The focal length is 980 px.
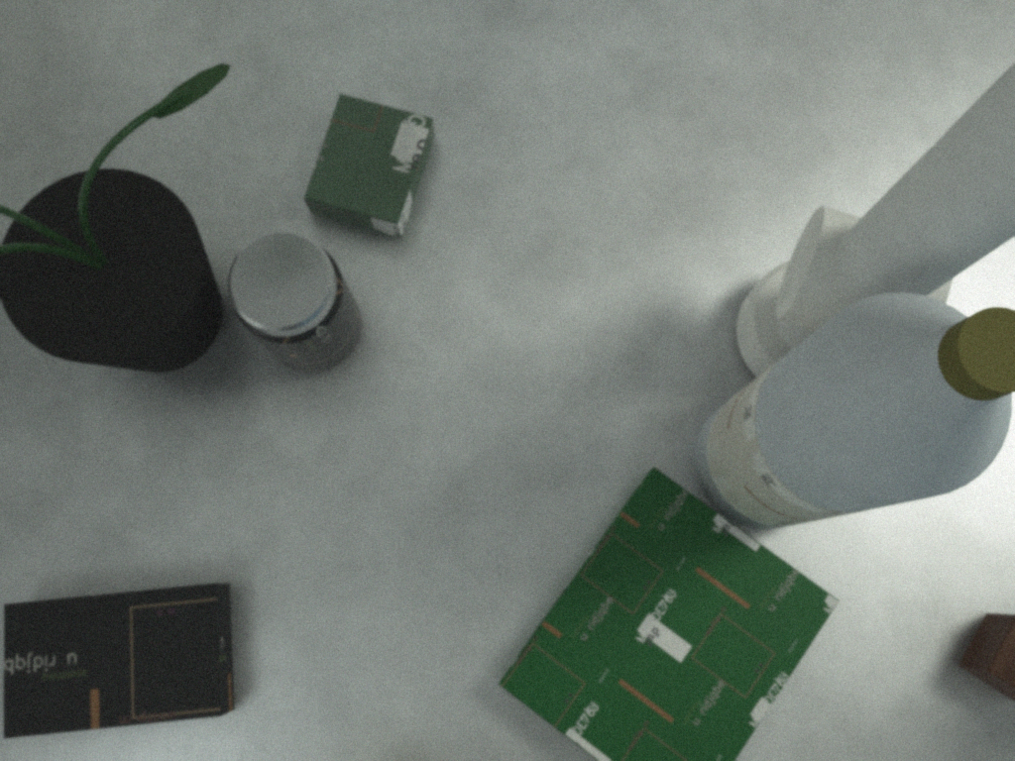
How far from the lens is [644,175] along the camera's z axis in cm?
67.7

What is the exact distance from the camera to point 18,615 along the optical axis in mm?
582

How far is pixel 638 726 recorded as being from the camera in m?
0.576

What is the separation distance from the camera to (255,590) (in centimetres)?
61.7

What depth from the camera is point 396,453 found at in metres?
0.636

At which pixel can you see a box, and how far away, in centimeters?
[370, 165], 64.7 centimeters

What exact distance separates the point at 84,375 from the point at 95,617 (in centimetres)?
16.2

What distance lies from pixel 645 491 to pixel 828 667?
0.159 m

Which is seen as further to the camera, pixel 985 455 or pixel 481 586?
pixel 481 586

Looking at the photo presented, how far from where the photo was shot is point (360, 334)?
0.644m

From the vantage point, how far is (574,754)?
0.599 metres

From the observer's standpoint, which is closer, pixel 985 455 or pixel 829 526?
pixel 985 455

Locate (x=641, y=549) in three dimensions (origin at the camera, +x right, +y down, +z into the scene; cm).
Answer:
(8.2, 10.3, 59.8)

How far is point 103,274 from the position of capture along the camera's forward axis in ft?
1.805

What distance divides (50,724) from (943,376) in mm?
518

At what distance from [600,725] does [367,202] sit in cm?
35.9

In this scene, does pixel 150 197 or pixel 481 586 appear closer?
pixel 150 197

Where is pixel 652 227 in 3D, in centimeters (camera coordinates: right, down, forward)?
(10.0, -10.5, 66.9)
